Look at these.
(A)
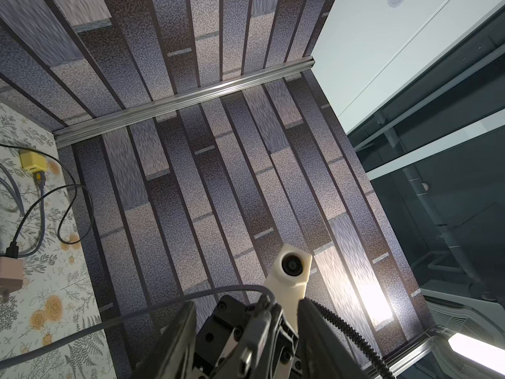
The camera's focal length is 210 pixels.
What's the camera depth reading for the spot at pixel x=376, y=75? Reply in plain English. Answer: I'd estimate 179.4 centimeters.
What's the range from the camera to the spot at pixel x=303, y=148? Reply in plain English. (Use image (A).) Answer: Roughly 79.0 centimeters.
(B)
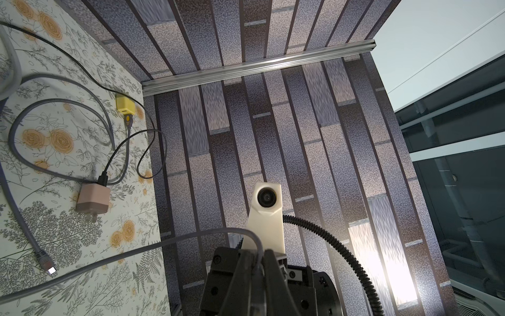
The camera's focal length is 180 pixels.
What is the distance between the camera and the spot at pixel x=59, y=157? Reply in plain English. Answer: Its depth is about 29.0 centimeters.
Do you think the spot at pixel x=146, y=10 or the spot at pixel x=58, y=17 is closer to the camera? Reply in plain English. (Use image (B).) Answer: The spot at pixel x=58, y=17 is closer.
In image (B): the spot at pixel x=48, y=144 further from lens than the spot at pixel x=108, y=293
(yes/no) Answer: No
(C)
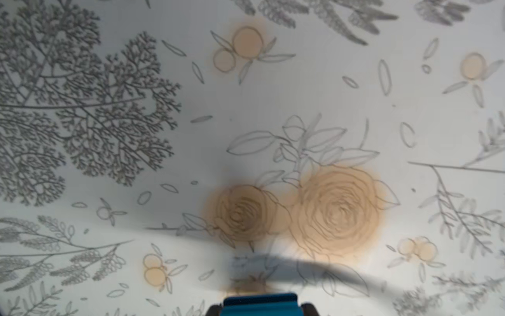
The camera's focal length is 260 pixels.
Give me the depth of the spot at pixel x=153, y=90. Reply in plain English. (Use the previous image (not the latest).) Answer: Around 67.5 centimeters.
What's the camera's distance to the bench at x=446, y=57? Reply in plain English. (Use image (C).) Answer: It's about 10.2 centimeters away.
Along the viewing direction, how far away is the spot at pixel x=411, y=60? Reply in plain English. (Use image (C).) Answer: Around 10.2 centimeters.
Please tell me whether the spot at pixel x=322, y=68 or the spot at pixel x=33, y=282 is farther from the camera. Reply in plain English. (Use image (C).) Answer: The spot at pixel x=33, y=282 is further.
